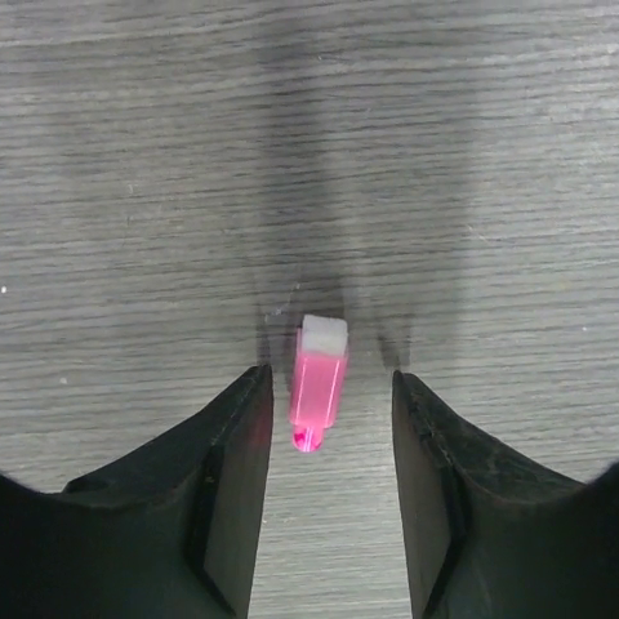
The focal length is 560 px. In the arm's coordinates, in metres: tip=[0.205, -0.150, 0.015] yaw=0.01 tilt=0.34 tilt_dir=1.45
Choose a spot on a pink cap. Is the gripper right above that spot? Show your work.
Pink cap: pixel (321, 334)
Spot straight below the gripper: (329, 379)
Offset right in the picture ≈ -0.002 m
Offset up in the picture ≈ 0.018 m
Picture right, in the arm's axes = (cos(yaw), sin(yaw)) = (cos(0.01), sin(0.01)) = (1.000, 0.010)
Picture up, in the arm's axes = (-sin(yaw), cos(yaw)) = (-0.010, 1.000)
Move = offset right * picture right + offset up * picture up = -0.002 * (1.000, 0.010) + 0.018 * (-0.010, 1.000) = (-0.002, 0.018) m
New position = tip + move = (0.205, -0.150) + (-0.002, 0.018) = (0.203, -0.132) m
Distance to move = sqrt((-0.002)^2 + 0.018^2) = 0.018 m
Lined up (within 0.02 m)? 0.018 < 0.02, so yes
